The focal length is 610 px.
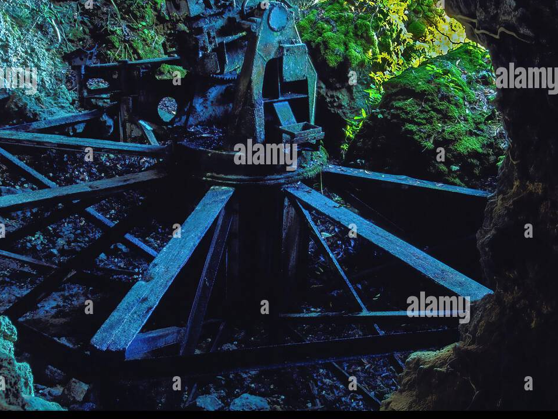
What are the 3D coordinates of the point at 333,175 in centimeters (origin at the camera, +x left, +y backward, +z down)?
(-37, -421, -24)

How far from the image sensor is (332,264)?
3.46 m

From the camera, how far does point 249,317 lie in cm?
414

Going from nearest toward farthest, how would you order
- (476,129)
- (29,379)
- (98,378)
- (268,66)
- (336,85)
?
1. (29,379)
2. (98,378)
3. (268,66)
4. (476,129)
5. (336,85)

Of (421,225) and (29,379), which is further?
(421,225)

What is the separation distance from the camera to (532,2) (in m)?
1.47

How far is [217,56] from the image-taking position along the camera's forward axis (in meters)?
4.01

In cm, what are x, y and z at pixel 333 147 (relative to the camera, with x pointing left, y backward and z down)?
(-62, -695, -71)

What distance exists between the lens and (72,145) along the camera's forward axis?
3.95 m

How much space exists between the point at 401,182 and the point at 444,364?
2.18 metres

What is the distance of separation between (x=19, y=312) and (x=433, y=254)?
270 centimetres

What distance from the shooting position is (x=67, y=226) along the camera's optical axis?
5262 millimetres

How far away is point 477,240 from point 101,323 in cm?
287

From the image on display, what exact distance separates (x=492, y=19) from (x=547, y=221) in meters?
0.56

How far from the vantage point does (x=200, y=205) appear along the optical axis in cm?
344

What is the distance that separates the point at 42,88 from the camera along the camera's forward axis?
19.3 feet

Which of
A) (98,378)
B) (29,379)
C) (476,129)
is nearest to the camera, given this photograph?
(29,379)

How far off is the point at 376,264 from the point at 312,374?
1.13 meters

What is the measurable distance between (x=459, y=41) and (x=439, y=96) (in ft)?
10.9

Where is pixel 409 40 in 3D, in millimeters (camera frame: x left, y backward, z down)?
(-1680, -7833, -2180)

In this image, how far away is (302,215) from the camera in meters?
3.70

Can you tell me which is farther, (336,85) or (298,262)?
(336,85)

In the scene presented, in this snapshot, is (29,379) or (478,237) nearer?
(29,379)
